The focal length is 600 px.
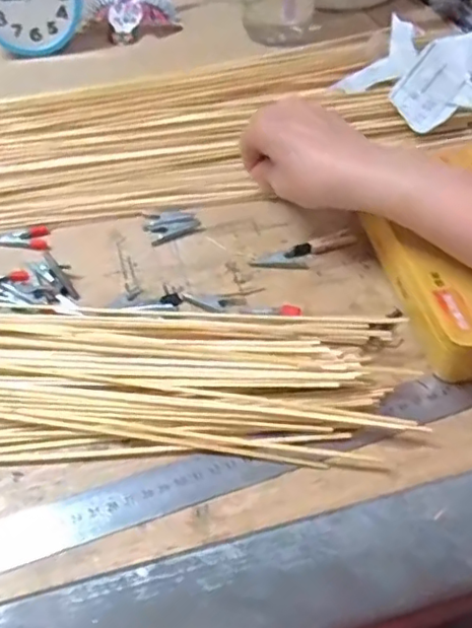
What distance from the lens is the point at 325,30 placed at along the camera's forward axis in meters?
0.727

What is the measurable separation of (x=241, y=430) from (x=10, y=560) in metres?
0.142

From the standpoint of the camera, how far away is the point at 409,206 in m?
0.367

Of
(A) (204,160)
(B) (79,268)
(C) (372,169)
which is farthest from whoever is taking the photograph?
(A) (204,160)

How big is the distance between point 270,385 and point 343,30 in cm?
54.0

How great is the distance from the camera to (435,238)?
37.0 centimetres

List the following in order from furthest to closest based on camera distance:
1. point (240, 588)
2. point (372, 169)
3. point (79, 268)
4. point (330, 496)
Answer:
point (79, 268) → point (372, 169) → point (330, 496) → point (240, 588)

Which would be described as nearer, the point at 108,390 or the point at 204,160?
the point at 108,390

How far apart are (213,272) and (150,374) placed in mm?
110

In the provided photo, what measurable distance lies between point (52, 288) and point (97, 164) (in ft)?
0.458

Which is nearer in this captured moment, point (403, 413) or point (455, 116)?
point (403, 413)

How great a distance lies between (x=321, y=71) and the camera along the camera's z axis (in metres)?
0.565

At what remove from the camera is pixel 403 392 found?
0.374 metres

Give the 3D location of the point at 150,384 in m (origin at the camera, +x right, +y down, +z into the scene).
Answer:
(-0.052, 0.043, 0.366)

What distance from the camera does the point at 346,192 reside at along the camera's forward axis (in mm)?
395

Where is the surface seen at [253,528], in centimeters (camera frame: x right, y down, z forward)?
(0.9, 11.4, 32.5)

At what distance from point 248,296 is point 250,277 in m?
0.019

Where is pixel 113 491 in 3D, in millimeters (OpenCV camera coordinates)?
(-70, 100, 340)

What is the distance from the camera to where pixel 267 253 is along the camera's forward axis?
45.4 cm

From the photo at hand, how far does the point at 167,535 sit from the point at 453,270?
0.234m

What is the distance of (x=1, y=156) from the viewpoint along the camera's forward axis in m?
0.508

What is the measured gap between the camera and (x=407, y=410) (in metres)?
0.367

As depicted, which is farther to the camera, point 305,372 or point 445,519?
point 305,372
